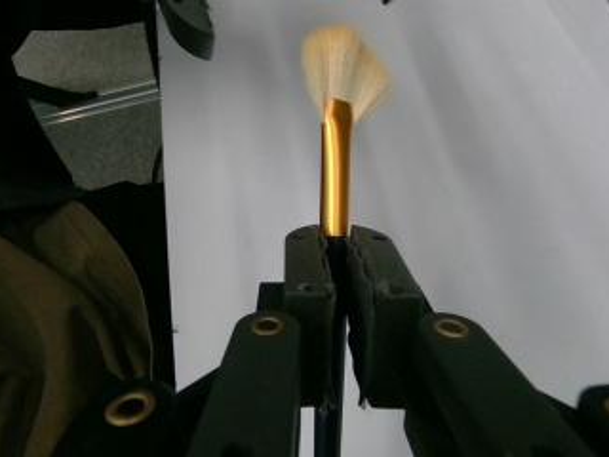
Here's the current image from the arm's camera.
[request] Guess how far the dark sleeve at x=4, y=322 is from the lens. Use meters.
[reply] approx. 0.27 m
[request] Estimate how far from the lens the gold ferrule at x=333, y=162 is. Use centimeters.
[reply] approx. 9 cm
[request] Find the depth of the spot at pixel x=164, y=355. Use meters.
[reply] approx. 0.30 m
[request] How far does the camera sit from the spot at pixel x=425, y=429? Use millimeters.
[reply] approx. 65 mm
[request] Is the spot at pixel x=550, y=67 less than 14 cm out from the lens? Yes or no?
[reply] no
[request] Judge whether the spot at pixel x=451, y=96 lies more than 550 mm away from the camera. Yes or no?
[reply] no
